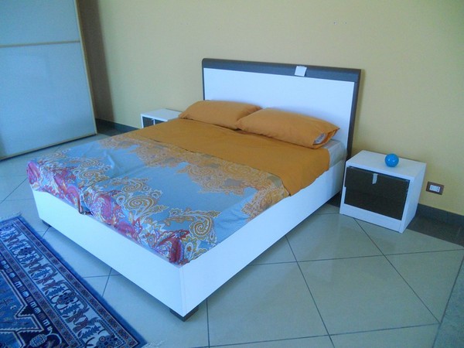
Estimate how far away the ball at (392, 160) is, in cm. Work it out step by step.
Endpoints: (384, 160), (399, 160)
True span ≈ 11.2 cm
Span in the image = 399 - 384 = 15 px
Focal length ≈ 360 px
Depth = focal length · true span / span in the image = 360 · 11.2 / 15 = 268.8 cm
